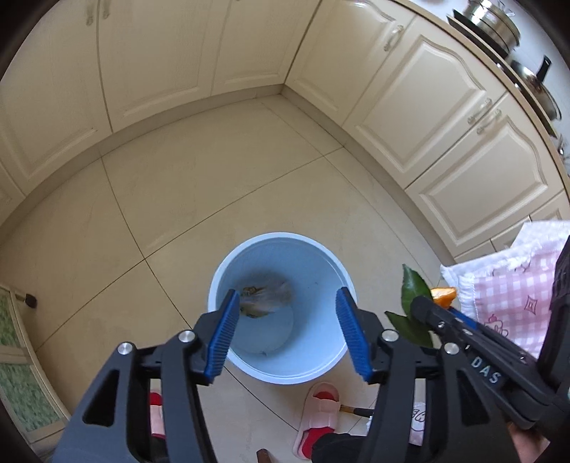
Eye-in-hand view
Find the depth of the light blue bin. (in millimetres) Leave out the unit.
290
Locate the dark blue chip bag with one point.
No dark blue chip bag visible.
